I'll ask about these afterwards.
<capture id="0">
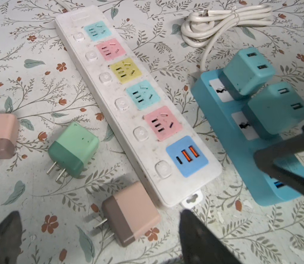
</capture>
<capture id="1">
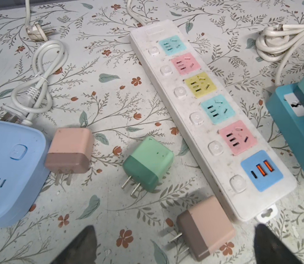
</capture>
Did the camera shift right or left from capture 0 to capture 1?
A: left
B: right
A
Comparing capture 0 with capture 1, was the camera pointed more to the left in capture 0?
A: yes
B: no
B
